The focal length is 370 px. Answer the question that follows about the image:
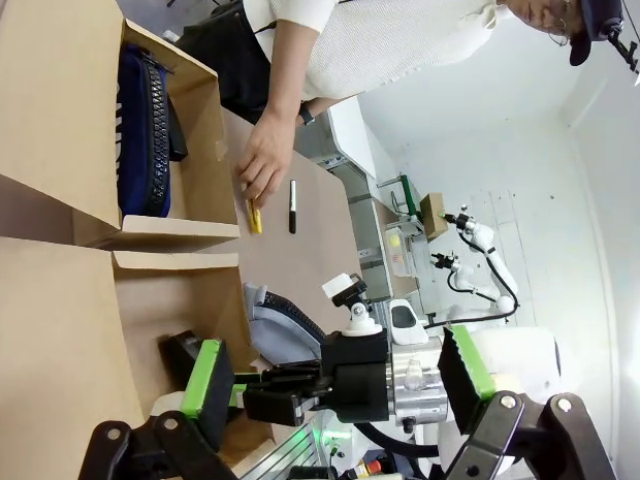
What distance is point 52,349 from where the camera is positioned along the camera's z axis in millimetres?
176

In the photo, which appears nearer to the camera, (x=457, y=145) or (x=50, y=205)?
(x=50, y=205)

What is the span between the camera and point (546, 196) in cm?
306.7

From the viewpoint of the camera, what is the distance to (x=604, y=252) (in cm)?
279.4

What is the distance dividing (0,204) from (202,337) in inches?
11.71

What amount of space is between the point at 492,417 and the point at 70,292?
0.803 feet

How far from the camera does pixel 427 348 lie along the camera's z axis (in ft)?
1.103

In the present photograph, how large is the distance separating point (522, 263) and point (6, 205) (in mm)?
3581

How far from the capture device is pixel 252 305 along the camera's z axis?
0.515 metres

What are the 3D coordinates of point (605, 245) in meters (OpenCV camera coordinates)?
(2.652, 0.034, 2.768)

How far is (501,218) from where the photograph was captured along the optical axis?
10.537 ft

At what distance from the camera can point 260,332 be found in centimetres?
53.2

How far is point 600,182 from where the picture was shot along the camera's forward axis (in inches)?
106.56

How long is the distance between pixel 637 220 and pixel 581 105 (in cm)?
115.0

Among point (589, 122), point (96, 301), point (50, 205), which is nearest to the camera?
point (96, 301)

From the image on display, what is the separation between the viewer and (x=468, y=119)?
10.115ft

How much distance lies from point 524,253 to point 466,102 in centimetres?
146.0

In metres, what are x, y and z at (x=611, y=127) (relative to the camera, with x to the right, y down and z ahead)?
(2.442, -0.955, 2.356)

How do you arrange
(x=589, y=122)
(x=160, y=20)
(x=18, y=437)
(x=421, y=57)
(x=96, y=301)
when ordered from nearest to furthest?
(x=18, y=437) → (x=96, y=301) → (x=421, y=57) → (x=160, y=20) → (x=589, y=122)

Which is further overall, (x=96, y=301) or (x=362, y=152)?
(x=362, y=152)

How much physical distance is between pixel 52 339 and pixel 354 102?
180.7 centimetres

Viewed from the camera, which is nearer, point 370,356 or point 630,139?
point 370,356

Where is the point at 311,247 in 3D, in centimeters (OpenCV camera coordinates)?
(-2.0, 1.7, 86.9)
